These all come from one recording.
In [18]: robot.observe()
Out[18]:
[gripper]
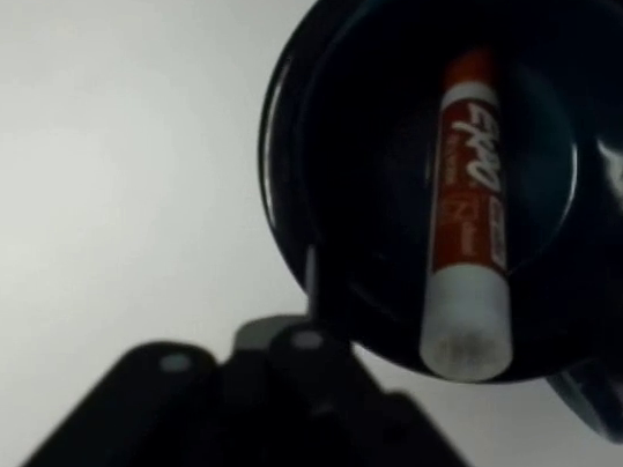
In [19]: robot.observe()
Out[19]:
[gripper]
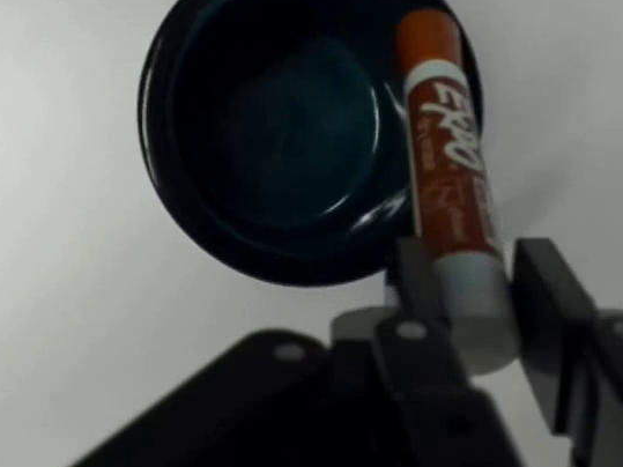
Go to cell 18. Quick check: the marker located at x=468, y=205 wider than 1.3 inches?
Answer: Nope
